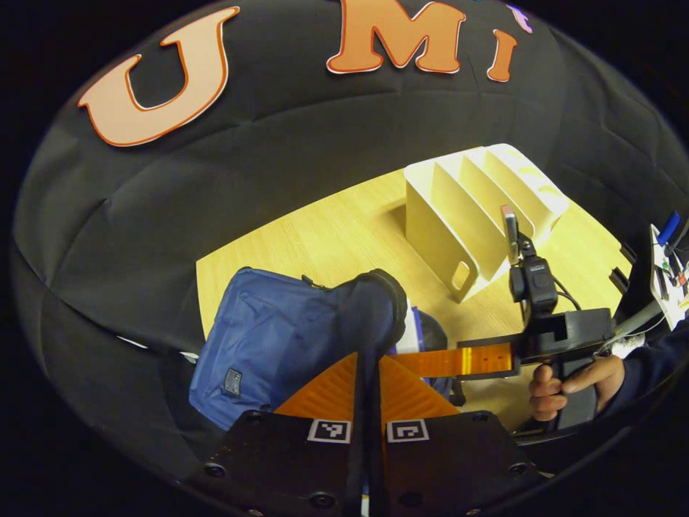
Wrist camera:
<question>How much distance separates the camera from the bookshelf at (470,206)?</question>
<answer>0.379 metres</answer>
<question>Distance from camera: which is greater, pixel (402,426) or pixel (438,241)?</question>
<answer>pixel (438,241)</answer>
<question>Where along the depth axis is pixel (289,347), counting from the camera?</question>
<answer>0.338 metres</answer>
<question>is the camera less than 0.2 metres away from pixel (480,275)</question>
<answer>nope</answer>
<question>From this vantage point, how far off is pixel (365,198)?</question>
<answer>0.634 metres</answer>
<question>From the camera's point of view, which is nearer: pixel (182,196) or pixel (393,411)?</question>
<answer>pixel (393,411)</answer>
